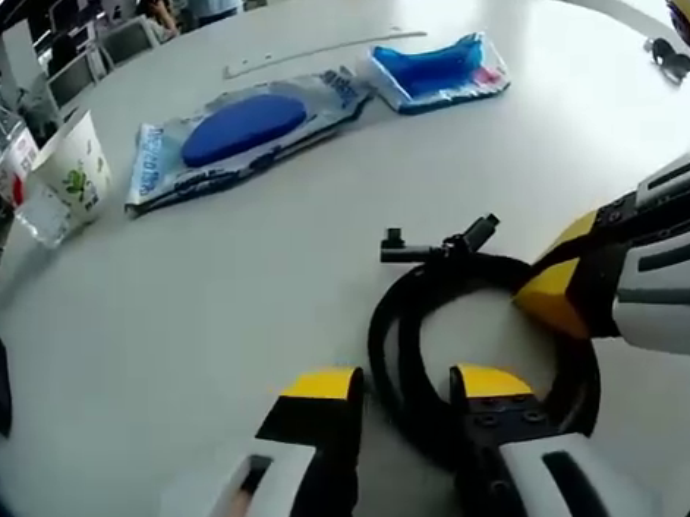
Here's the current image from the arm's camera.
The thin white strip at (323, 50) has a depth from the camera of 34.4 cm.
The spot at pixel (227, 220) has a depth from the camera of 18.9 cm.
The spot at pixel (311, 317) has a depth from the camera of 14.7 cm.
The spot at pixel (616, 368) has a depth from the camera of 10.4 cm.
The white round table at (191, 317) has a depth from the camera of 15.4 cm.
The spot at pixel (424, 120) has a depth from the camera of 22.5 cm.
